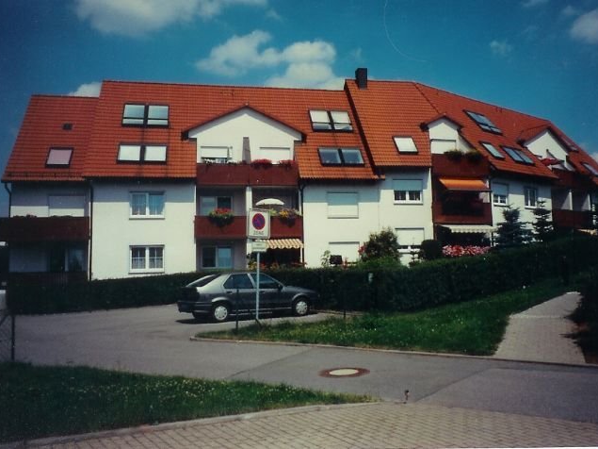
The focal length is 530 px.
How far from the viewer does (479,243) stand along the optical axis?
30183 millimetres

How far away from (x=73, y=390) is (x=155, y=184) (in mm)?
19914

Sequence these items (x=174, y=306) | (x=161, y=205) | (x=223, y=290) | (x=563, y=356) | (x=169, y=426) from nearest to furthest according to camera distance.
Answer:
1. (x=169, y=426)
2. (x=563, y=356)
3. (x=223, y=290)
4. (x=174, y=306)
5. (x=161, y=205)

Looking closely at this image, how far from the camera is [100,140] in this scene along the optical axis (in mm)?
27114

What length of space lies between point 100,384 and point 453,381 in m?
5.73

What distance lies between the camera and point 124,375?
30.5 feet

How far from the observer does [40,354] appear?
11554mm

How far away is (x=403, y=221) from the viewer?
2927 cm

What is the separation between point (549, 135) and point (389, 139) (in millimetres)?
12316

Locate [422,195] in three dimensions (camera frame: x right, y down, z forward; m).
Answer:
(6.93, -1.62, 29.68)

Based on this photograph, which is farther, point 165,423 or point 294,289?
point 294,289

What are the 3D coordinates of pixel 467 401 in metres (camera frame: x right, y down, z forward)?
(2.32, 2.42, 7.25)

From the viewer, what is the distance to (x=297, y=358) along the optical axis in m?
10.8

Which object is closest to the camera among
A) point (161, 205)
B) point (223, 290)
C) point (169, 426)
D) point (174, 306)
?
point (169, 426)

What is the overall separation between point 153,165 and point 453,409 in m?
22.9

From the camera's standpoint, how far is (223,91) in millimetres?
32475

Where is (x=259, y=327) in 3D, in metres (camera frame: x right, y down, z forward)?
(-1.08, 2.83, 14.53)

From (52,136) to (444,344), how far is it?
20.5 meters

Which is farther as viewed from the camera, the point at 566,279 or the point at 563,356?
the point at 566,279

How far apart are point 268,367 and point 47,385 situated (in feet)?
12.6

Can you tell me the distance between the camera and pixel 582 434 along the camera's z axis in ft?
19.4

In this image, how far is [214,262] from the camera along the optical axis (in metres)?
28.9

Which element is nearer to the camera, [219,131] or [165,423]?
[165,423]
